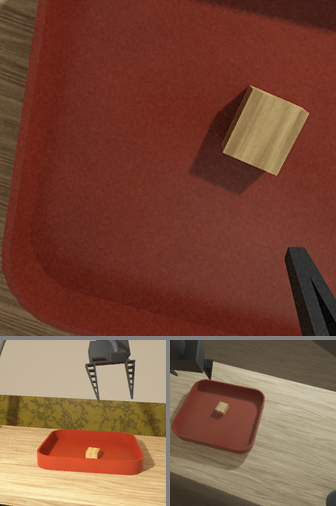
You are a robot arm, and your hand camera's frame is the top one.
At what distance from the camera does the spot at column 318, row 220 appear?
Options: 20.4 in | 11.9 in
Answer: 11.9 in
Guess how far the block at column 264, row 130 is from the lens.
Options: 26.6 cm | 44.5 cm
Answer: 26.6 cm
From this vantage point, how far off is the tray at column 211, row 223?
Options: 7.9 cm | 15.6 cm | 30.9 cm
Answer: 30.9 cm
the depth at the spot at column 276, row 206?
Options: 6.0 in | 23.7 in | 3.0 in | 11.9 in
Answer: 11.9 in
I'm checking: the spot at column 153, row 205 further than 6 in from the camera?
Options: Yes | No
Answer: Yes
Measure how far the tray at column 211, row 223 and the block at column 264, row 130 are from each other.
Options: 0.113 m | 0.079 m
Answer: 0.079 m
